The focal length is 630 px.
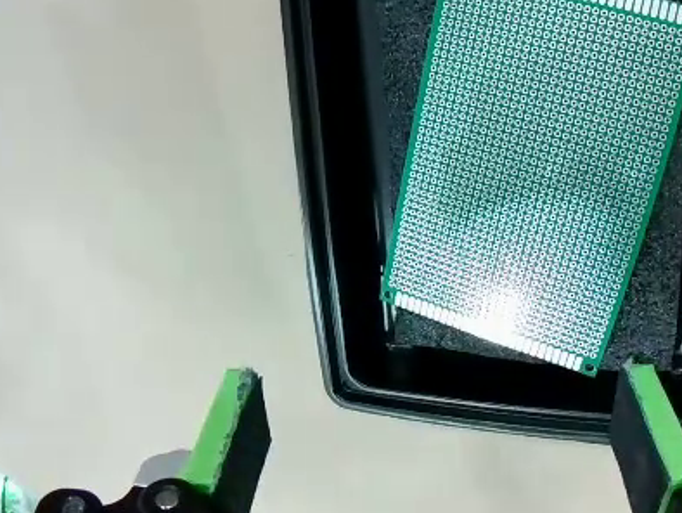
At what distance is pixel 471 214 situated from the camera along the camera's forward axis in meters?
0.197

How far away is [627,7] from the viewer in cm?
15.4

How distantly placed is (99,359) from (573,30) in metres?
0.304

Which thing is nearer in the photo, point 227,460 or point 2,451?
point 227,460

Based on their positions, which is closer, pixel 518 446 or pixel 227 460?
pixel 227 460

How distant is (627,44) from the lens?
158 mm

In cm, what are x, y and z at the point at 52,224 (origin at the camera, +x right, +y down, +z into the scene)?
(-16.4, -1.5, 32.7)

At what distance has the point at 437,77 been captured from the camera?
18.8cm

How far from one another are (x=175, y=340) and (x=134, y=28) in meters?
0.150

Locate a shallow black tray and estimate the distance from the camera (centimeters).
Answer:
(308, 127), 19.9 centimeters

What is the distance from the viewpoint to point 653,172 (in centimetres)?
16.6

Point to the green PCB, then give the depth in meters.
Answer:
[542,160], 0.181 meters

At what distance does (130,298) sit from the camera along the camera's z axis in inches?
12.27

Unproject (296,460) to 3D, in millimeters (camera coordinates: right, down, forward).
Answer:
(-23, 98, 291)

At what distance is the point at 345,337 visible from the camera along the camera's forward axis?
0.221 metres

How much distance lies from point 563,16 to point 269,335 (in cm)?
17.9

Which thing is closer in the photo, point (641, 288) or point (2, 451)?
point (641, 288)

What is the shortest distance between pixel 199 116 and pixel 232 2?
0.050 meters

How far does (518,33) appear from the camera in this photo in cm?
17.2
